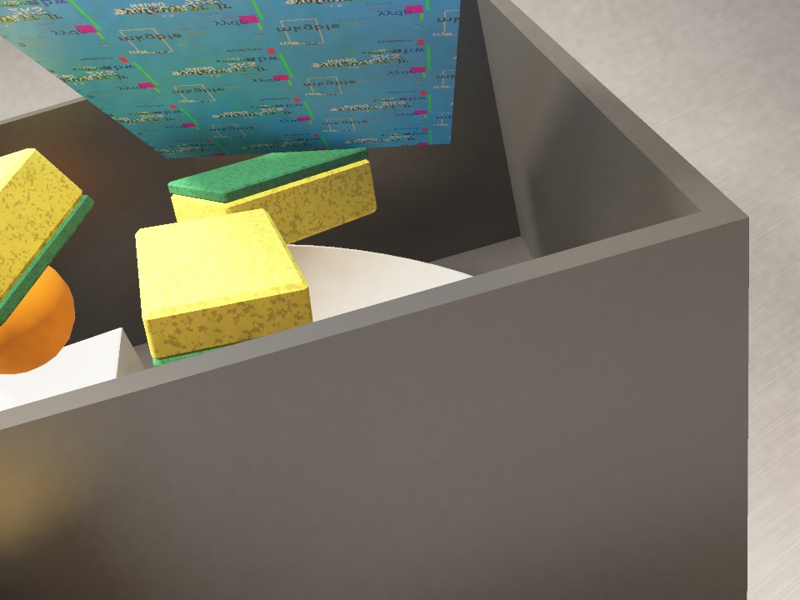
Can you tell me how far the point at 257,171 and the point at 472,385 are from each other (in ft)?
0.745

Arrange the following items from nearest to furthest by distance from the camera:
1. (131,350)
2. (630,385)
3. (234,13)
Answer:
(630,385) < (234,13) < (131,350)

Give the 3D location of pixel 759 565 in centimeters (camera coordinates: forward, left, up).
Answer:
(30.5, -13.9, -10.3)

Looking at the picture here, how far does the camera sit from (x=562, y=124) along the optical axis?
0.327 metres

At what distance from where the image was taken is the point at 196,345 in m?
0.270

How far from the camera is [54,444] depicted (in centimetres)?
20.8

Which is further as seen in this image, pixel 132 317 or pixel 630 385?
pixel 132 317

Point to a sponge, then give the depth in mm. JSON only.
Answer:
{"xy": [283, 190], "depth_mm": 390}

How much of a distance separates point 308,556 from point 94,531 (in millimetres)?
64

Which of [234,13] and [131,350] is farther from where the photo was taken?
[131,350]

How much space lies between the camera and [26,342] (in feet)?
1.315

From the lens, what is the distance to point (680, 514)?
0.258 metres

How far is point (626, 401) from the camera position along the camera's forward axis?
8.92 inches

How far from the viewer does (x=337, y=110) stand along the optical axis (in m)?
0.358

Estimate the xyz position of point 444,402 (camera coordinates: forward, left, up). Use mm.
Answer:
(218, -12, -28)

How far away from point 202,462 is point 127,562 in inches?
1.83

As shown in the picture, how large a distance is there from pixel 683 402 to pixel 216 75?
8.27 inches

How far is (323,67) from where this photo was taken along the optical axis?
0.305m
